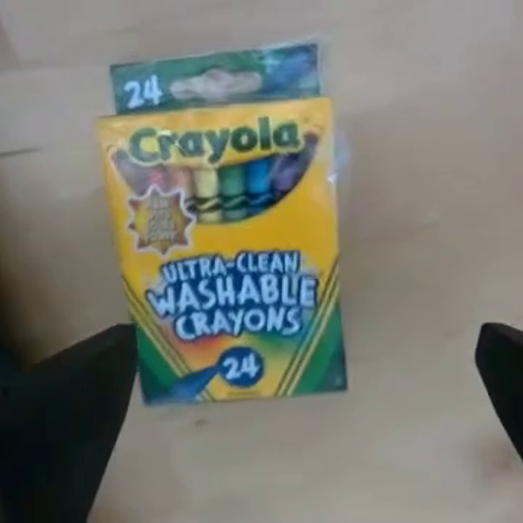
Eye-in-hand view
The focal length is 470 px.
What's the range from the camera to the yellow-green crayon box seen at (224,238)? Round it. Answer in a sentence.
Seen from the camera, the yellow-green crayon box lies at a depth of 14 cm.
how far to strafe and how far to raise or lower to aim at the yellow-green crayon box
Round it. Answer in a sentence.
Lining up the fingers on the yellow-green crayon box means moving them 2 cm to the left and 1 cm up.
